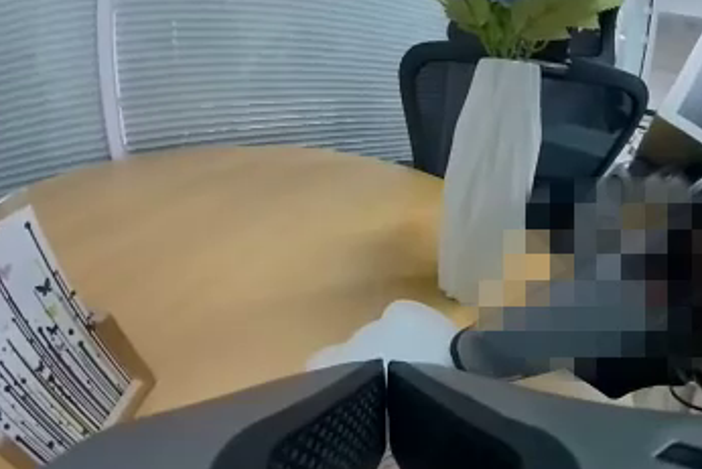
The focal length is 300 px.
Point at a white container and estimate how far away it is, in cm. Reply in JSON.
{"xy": [498, 135], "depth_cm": 20.8}
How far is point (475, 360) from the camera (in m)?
0.111
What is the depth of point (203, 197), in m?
0.449
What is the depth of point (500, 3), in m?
0.168
